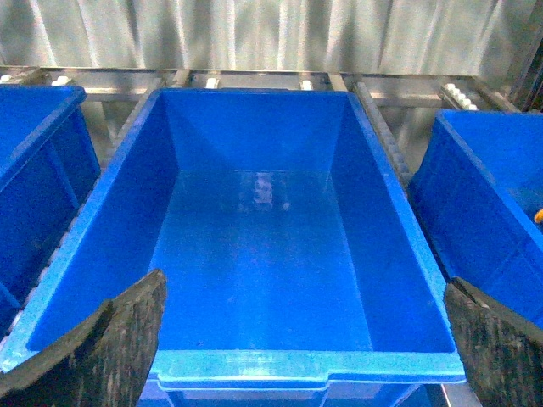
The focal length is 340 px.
claw tip to the deep blue crate at (399, 229) distance	29.9 centimetres.
